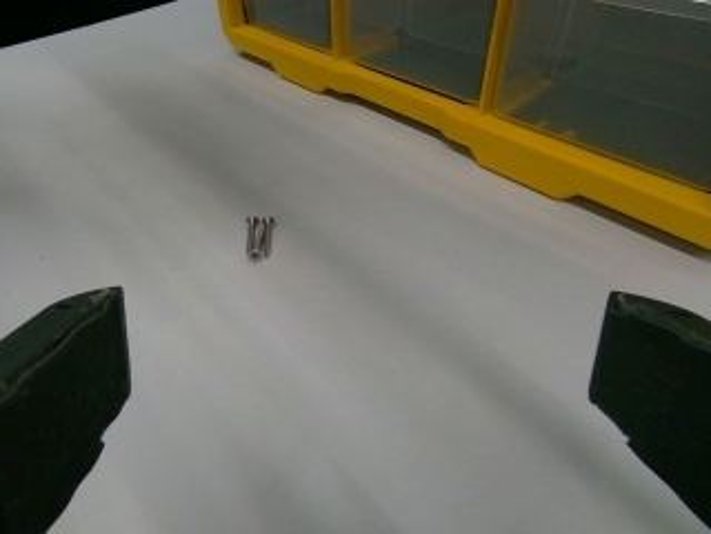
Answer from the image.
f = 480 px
Question: i need the depth for the point at (x=269, y=250)
Answer: 0.236 metres

Question: Tell me how far into the scene the point at (x=561, y=446) sits, measured from the camera.
Answer: 0.164 metres

Question: Depth of the point at (x=265, y=381) from the viewer?
Answer: 0.184 metres

Question: Report the depth value at the point at (x=632, y=141).
Answer: 0.231 metres

